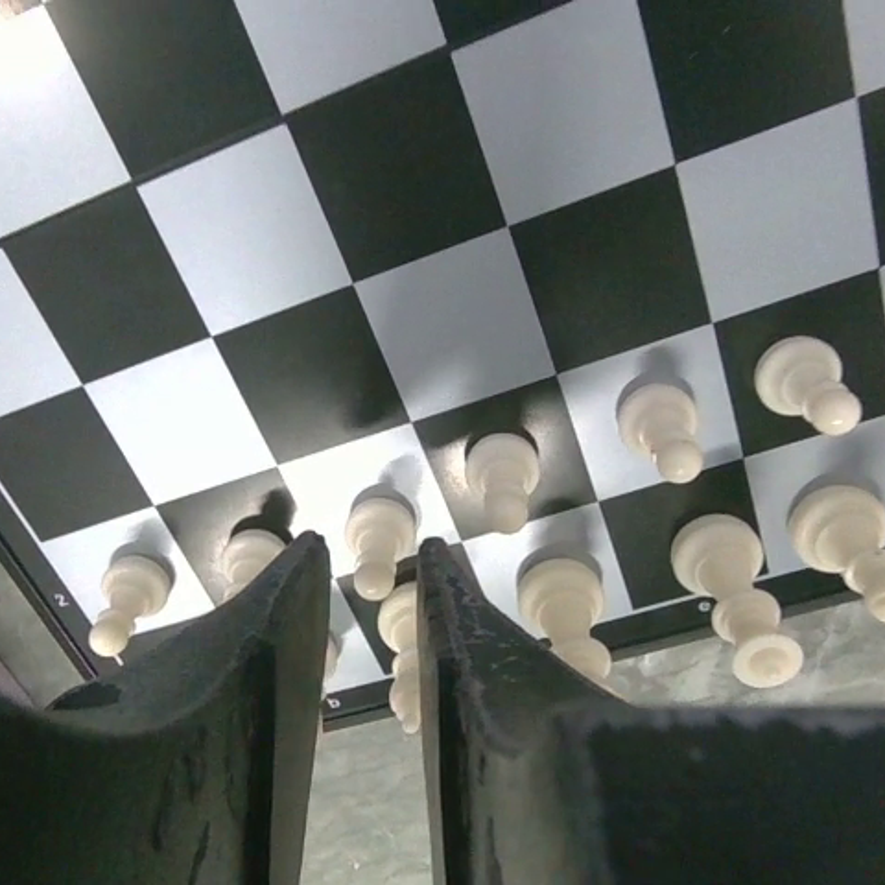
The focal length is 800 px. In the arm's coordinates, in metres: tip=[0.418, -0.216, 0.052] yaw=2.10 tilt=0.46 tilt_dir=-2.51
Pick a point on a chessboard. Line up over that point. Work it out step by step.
Chessboard: at (225, 249)
Going straight down, the gripper lands at: (384, 473)
Error right in the image ≈ -0.031 m
Error up in the image ≈ 0.048 m
Image right, in the arm's axes = (cos(yaw), sin(yaw)) = (cos(2.10), sin(2.10)) = (-0.505, 0.863)
Image up, in the arm's axes = (-sin(yaw), cos(yaw)) = (-0.863, -0.505)
Move = error right * image right + error up * image up = -0.031 * (-0.505, 0.863) + 0.048 * (-0.863, -0.505) = (-0.026, -0.051) m
Target = tip + move = (0.418, -0.216) + (-0.026, -0.051) = (0.392, -0.267) m
Length of the move = sqrt((-0.026)^2 + (-0.051)^2) = 0.057 m
Lined up to begin with (within 0.02 m)? 0.057 >= 0.02, so no
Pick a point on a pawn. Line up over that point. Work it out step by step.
Pawn: at (801, 388)
Going straight down, the gripper lands at: (384, 473)
Error right in the image ≈ 0.081 m
Error up in the image ≈ 0.026 m
Image right, in the arm's axes = (cos(yaw), sin(yaw)) = (cos(2.10), sin(2.10)) = (-0.505, 0.863)
Image up, in the arm's axes = (-sin(yaw), cos(yaw)) = (-0.863, -0.505)
Move = error right * image right + error up * image up = 0.081 * (-0.505, 0.863) + 0.026 * (-0.863, -0.505) = (-0.063, 0.057) m
Target = tip + move = (0.418, -0.216) + (-0.063, 0.057) = (0.355, -0.159) m
Length of the move = sqrt((-0.063)^2 + 0.057^2) = 0.085 m
Lined up to begin with (within 0.02 m)? 0.085 >= 0.02, so no
